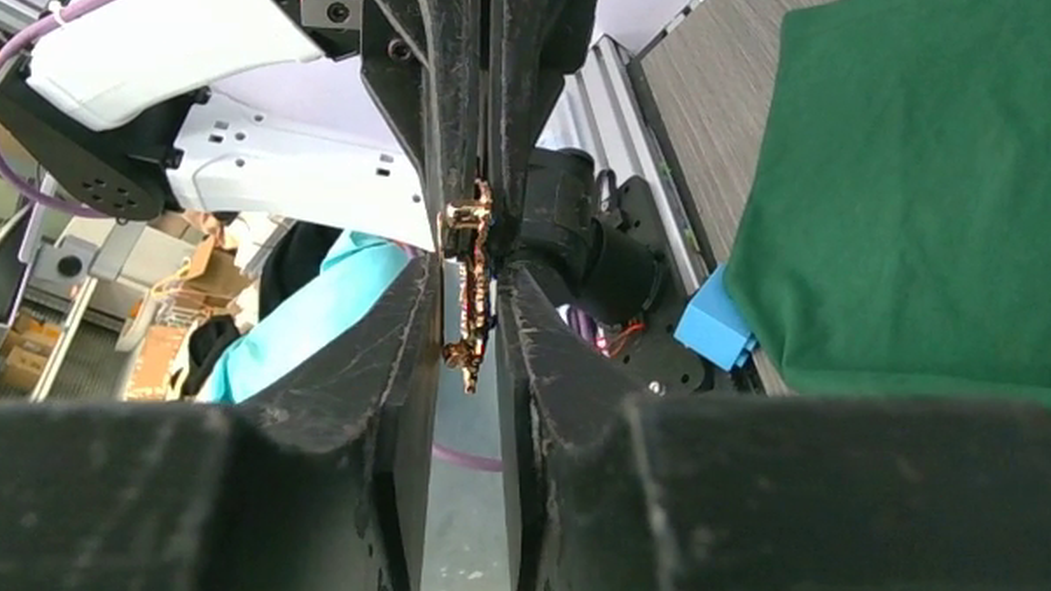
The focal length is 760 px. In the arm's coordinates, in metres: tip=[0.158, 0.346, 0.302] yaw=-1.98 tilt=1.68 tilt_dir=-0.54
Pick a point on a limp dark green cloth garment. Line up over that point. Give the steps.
Limp dark green cloth garment: pixel (974, 252)
Spot straight below the gripper: below the image
Gap right in the image ≈ 0.037 m
Gap up in the image ≈ 0.151 m
Image right, in the arm's axes = (cos(yaw), sin(yaw)) = (cos(-1.98), sin(-1.98)) = (-0.398, -0.917)
Image up, in the arm's axes = (-sin(yaw), cos(yaw)) = (0.917, -0.398)
Move = gap right * image right + gap up * image up = 0.037 * (-0.398, -0.917) + 0.151 * (0.917, -0.398) = (0.124, -0.094) m
New position = tip + move = (0.158, 0.346) + (0.124, -0.094) = (0.282, 0.252) m
Length of the move = sqrt(0.124^2 + (-0.094)^2) = 0.156 m
Lined up already (within 0.02 m)? 0.156 >= 0.02, so no
